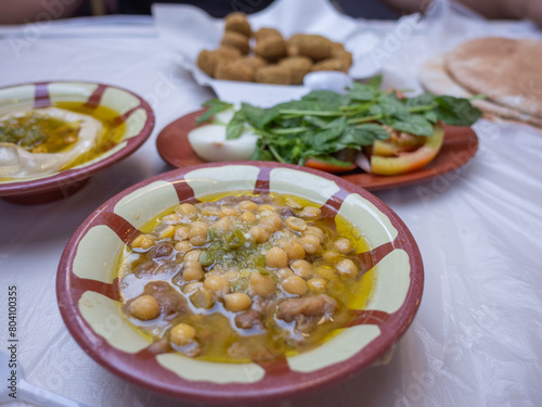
Can you tell me whether the falafel ball @ 309,47 or the tomato slice @ 410,156 is closer to the camera? Answer: the tomato slice
depth of the fried falafel pile Answer: 55.6cm
Compute the depth of the salad plate in camera coordinates. Answer: 40.3cm
For my depth test, please say which of the point at 281,280 and the point at 194,94 is the farther object. Answer: the point at 194,94
